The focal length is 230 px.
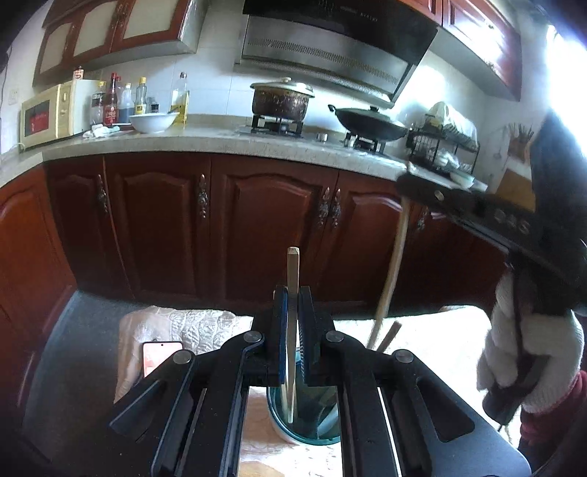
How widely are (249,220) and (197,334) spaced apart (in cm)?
47.1

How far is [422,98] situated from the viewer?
3.329 ft

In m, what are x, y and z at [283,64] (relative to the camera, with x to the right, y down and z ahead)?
(-0.032, -0.854, 0.861)

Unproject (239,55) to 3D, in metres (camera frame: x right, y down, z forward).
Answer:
(-0.240, -0.874, 0.791)

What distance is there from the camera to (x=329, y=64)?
0.859 metres

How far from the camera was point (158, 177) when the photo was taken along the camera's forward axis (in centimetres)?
60.8

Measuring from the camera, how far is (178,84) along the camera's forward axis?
2.401ft

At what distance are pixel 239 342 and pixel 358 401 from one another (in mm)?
49

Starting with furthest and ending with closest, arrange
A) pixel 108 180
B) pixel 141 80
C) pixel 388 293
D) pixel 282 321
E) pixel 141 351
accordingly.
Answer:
pixel 141 80
pixel 108 180
pixel 141 351
pixel 388 293
pixel 282 321

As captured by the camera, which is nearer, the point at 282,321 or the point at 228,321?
the point at 282,321

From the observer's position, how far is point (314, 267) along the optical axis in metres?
0.881

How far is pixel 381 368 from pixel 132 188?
0.809 meters

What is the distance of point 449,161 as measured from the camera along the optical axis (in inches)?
40.57

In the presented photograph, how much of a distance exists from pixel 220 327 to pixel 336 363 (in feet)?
1.002

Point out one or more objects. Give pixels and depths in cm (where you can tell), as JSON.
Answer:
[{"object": "wooden chopstick", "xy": [292, 268]}, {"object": "stone counter", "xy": [206, 141], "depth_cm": 56.3}, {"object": "white quilted cloth", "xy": [191, 327], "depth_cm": 32.4}, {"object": "pink phone", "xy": [158, 358]}, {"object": "teal utensil cup", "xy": [283, 429], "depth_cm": 16.5}]

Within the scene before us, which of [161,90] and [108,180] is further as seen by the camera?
[161,90]

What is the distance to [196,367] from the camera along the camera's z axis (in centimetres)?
6.6

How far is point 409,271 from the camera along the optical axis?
0.976 meters
